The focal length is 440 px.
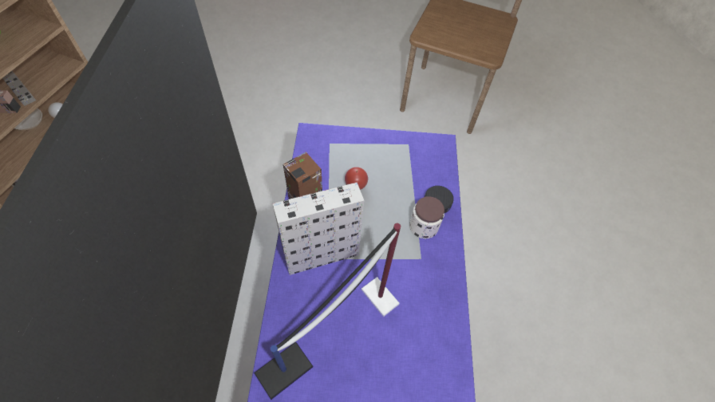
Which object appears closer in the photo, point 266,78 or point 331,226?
point 331,226

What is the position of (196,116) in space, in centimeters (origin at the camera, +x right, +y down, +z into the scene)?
(-43.9, -23.2, 119.0)

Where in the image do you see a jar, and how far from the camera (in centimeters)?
(427,217), 116.0 centimeters

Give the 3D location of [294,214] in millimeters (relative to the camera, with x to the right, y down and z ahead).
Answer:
(-135, 30, 939)

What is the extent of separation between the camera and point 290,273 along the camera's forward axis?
1.159 meters

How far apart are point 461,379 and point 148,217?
0.813m

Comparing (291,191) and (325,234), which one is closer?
(325,234)

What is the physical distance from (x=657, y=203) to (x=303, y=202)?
1.969 m

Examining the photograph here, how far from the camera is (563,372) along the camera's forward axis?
168.2 centimetres

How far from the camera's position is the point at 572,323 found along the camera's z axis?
1.789 metres

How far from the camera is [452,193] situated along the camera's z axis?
50.89 inches

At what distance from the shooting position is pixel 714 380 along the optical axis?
1.690 meters

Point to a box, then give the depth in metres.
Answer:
(320,227), 1.005 metres

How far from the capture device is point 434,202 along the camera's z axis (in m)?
1.187

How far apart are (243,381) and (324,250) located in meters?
0.818

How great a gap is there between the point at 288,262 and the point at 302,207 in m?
0.214

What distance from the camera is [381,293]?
109.7 centimetres

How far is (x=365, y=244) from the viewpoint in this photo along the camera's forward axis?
48.21 inches

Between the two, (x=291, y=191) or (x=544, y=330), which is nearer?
(x=291, y=191)
